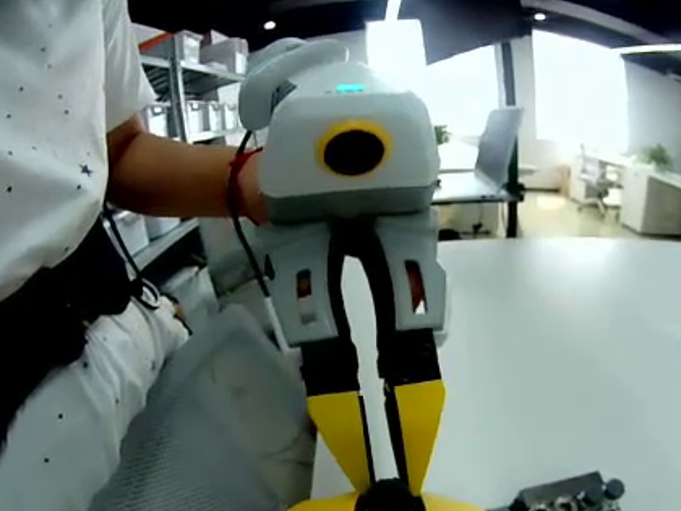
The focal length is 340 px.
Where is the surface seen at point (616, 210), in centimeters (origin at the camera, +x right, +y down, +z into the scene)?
(337.7, -79.3, 330.6)

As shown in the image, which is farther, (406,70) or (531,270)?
(406,70)

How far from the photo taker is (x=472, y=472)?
0.868 feet

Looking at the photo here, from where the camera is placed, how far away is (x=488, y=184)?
930mm

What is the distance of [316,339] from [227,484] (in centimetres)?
21.9

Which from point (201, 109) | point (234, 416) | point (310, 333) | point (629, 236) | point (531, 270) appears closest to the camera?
point (310, 333)

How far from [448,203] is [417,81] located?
3.714 metres

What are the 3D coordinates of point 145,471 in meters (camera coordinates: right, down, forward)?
(-0.163, 0.156, 0.202)

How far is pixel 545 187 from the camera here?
13.542 ft

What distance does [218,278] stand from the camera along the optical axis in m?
1.509

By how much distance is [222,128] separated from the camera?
2400 mm

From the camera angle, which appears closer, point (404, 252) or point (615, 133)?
point (404, 252)

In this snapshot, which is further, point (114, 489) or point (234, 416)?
point (234, 416)

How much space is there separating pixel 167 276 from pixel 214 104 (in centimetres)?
123.1

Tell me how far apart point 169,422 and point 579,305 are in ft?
2.061

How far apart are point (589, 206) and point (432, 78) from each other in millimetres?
2556

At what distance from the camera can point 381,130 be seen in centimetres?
12.2

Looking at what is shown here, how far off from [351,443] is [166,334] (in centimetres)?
22.1

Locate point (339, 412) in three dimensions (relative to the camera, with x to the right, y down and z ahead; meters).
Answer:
(-0.001, 0.060, 0.122)

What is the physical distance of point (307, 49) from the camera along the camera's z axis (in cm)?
13.4

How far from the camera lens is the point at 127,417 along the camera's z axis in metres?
0.185

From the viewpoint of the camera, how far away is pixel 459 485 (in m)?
0.255

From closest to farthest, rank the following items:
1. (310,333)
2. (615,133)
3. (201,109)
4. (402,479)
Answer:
(402,479) → (310,333) → (201,109) → (615,133)
